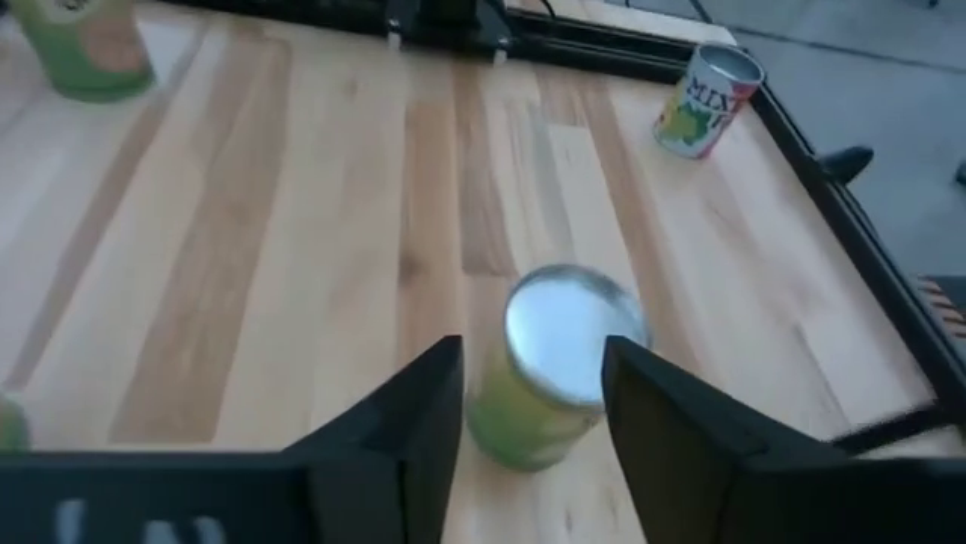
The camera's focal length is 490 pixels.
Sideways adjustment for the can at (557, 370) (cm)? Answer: Right 1.8 cm
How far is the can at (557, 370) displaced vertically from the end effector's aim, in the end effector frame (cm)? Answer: Down 5.3 cm
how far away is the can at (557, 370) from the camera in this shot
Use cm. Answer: ~20.5 cm
